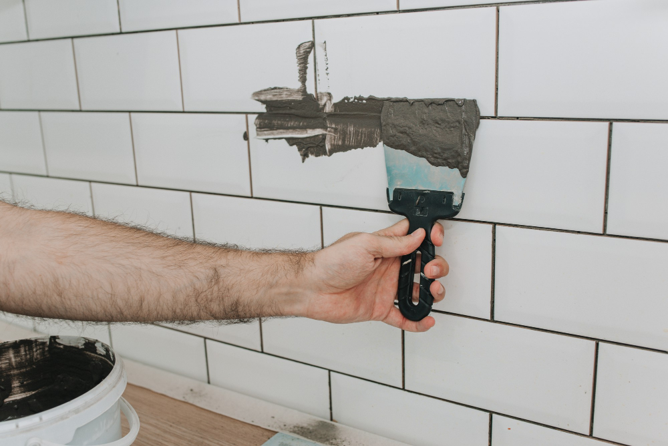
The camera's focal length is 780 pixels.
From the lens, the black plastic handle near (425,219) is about 720 mm away.
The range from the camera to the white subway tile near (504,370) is 739 mm.
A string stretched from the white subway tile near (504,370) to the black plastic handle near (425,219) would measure 163 mm.
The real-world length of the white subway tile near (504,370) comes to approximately 180 mm.
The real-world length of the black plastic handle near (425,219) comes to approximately 121 mm.
